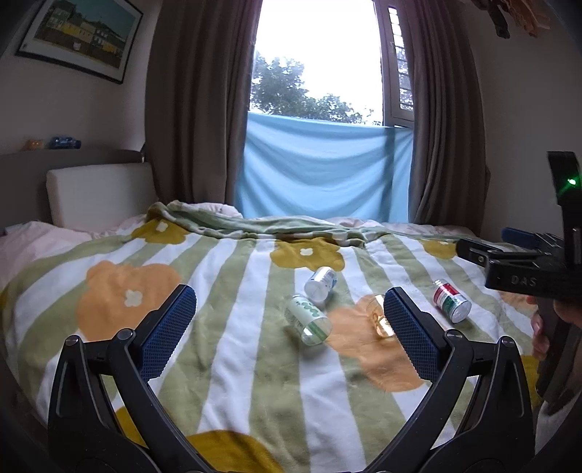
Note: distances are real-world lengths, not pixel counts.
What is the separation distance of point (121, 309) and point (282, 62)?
4.881ft

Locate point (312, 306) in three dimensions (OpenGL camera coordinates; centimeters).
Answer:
(4.0, -15.2, -40.4)

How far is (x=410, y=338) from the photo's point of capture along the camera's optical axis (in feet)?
0.26

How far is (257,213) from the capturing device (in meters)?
1.36

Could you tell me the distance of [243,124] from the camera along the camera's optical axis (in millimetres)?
1105

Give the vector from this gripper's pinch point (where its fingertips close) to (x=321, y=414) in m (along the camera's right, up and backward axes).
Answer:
(0.041, -0.220, -0.092)

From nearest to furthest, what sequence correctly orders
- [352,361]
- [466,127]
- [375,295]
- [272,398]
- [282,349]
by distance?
[272,398] → [352,361] → [282,349] → [375,295] → [466,127]

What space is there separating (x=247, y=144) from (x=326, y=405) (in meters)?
1.28

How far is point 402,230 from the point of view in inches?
40.88

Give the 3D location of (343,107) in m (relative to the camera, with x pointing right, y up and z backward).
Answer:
(0.336, 0.755, -1.258)

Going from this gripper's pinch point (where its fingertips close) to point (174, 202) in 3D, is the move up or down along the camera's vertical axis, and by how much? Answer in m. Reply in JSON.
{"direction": "up", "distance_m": 0.134}

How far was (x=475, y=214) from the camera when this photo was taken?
3.804 ft

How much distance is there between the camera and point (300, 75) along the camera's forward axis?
1186 millimetres

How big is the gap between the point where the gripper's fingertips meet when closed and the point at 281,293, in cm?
43.3

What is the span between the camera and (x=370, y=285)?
1.934ft

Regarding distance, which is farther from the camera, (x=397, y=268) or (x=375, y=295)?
(x=397, y=268)

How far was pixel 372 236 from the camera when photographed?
2.860 feet

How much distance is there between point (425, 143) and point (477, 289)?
959 mm

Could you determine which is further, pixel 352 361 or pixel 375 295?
pixel 375 295

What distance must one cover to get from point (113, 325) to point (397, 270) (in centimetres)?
76.0

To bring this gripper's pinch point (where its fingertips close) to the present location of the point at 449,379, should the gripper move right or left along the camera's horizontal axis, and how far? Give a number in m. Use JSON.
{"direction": "right", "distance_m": 0.049}

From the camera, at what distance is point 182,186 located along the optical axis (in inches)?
44.36

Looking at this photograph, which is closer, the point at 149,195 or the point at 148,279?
the point at 148,279

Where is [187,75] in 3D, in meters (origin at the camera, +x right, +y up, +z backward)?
(-0.564, 0.822, -0.930)

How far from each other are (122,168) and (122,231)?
1.254 ft

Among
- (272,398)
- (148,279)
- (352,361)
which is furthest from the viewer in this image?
(148,279)

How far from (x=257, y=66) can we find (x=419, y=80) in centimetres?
102.5
